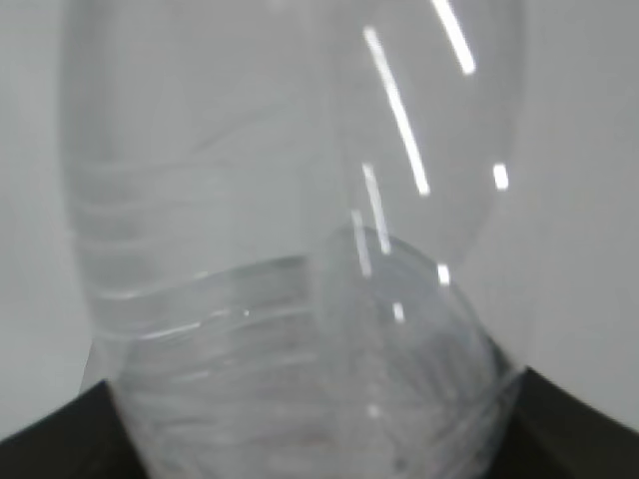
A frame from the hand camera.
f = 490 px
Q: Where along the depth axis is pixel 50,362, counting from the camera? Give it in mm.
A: 404mm from the camera.
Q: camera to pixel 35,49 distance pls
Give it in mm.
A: I'd say 419mm.
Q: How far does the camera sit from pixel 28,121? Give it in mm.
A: Maybe 402mm.
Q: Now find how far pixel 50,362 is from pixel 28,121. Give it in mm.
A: roughly 198mm
